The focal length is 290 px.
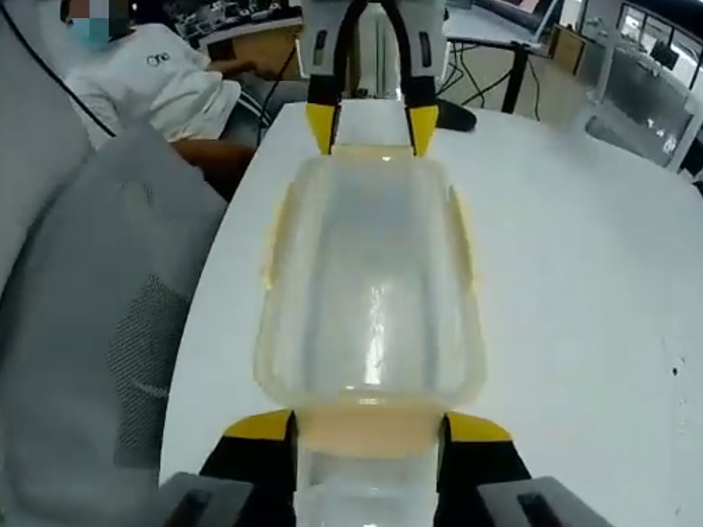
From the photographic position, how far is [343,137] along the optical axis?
41.5cm

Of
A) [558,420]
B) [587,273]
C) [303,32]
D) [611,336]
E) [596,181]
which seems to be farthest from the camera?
[596,181]

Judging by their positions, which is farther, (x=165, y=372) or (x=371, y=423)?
(x=165, y=372)

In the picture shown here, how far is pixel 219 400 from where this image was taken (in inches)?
8.81

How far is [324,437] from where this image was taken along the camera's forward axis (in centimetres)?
10.5

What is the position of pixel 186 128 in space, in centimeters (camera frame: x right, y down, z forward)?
(-43.1, -34.9, 61.7)

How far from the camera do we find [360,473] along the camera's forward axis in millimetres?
187

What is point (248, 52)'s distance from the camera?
153.2cm

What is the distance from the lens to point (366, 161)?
198mm

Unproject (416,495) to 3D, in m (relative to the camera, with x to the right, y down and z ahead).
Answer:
(0.049, 0.181, 0.172)

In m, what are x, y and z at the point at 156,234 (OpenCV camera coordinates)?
(-0.215, -0.032, 0.273)

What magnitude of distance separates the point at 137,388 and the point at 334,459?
208mm

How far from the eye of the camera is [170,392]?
8.95 inches

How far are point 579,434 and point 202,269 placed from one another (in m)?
0.43

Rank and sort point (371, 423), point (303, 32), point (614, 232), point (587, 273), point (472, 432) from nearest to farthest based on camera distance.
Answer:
point (472, 432) < point (371, 423) < point (303, 32) < point (587, 273) < point (614, 232)

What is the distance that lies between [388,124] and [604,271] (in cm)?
37.9

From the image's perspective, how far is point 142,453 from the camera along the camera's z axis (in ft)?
0.63

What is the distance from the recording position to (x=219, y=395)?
0.744 feet

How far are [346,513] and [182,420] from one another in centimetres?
16.8

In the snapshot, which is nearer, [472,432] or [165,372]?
[472,432]

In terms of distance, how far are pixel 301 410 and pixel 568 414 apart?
0.807ft

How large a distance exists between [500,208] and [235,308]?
12.55 inches

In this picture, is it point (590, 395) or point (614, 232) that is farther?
point (614, 232)
